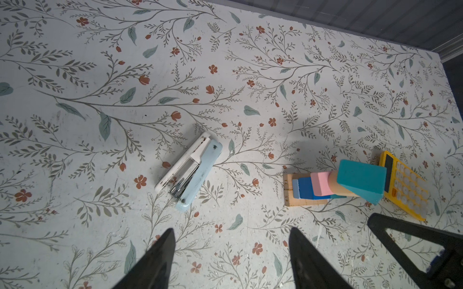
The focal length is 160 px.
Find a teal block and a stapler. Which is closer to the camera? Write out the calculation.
Teal block: at (362, 178), depth ≈ 17.9 cm
Stapler: at (184, 179), depth ≈ 22.0 cm
Depths: 17.9 < 22.0
Answer: teal block
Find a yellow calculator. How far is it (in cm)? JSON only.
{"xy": [404, 191], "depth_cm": 33.0}
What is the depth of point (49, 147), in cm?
21.3
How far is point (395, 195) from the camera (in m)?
0.320
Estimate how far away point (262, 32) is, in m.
0.346
